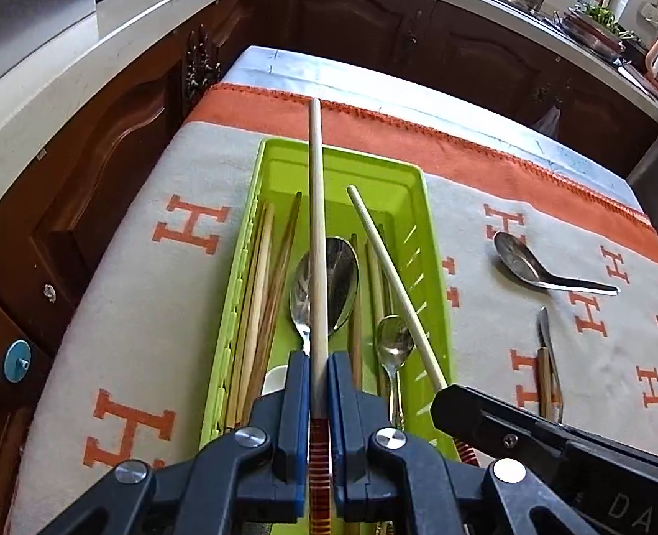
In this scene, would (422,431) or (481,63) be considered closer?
(422,431)

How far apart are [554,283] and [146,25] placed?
0.423 meters

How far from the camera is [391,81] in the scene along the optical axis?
0.461 meters

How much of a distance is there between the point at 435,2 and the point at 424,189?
68.1cm

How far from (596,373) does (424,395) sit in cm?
18.9

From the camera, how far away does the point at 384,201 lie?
0.291 m

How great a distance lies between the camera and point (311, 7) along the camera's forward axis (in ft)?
2.333

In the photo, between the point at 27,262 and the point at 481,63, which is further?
the point at 481,63

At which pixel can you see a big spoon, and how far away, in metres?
(341, 276), 0.226 metres

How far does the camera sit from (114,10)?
0.250 metres

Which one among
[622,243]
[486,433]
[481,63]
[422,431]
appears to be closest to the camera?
[486,433]

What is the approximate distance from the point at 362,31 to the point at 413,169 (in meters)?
0.663

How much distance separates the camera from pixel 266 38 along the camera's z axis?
2.547ft

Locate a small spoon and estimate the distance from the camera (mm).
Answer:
[394, 337], 213 mm

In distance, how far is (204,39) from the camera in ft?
1.456

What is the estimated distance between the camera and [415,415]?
19.7 cm

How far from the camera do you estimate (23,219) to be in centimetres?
20.9

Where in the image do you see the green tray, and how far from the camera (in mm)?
[422,220], 249 mm

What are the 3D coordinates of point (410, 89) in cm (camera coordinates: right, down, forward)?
(10.9, -23.3, 45.7)

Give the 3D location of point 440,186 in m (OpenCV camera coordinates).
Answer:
(0.104, -0.075, 0.340)
